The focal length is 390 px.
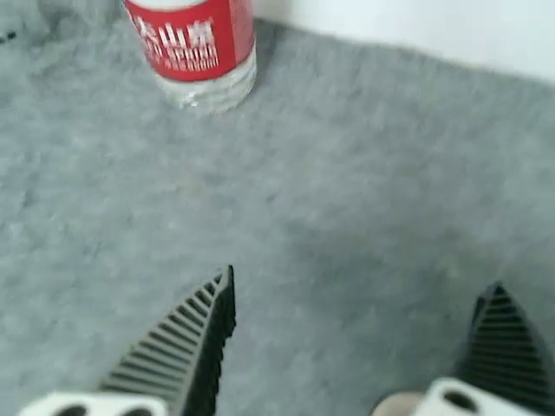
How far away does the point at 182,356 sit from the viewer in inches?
3.43

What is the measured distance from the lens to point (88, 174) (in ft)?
0.74

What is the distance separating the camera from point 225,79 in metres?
0.22

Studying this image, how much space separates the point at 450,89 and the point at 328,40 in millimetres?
77

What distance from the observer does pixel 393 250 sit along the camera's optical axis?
202mm

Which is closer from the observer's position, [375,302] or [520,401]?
[520,401]

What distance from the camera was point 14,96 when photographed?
9.61 inches

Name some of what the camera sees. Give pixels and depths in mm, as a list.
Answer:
- bottle (195, 44): 197 mm

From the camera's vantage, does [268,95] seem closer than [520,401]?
No

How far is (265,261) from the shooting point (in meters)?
0.20

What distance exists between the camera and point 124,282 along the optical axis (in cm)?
20.3

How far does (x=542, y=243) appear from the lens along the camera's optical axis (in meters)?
0.20

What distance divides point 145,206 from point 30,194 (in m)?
0.07

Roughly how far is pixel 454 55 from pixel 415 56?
24 millimetres

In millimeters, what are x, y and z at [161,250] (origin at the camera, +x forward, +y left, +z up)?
(208, 56, -25)

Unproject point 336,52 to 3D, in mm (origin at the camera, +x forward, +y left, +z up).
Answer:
(237, -41, 90)

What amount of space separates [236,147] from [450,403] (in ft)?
0.58
